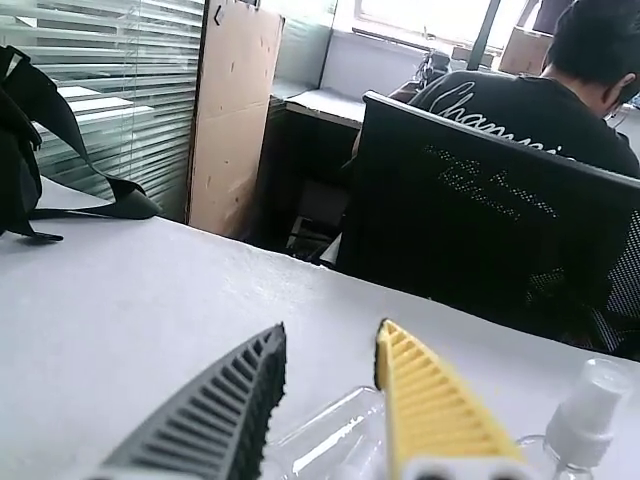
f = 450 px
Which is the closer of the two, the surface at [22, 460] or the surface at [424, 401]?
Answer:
the surface at [424, 401]
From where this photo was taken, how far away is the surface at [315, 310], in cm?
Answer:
around 34.8 centimetres
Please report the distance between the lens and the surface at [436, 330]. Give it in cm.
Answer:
around 37.0 centimetres
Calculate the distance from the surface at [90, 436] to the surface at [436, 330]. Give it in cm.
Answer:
around 25.6 centimetres
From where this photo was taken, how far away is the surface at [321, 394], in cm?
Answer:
around 28.5 centimetres
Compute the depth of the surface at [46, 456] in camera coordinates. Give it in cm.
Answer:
around 21.2 centimetres
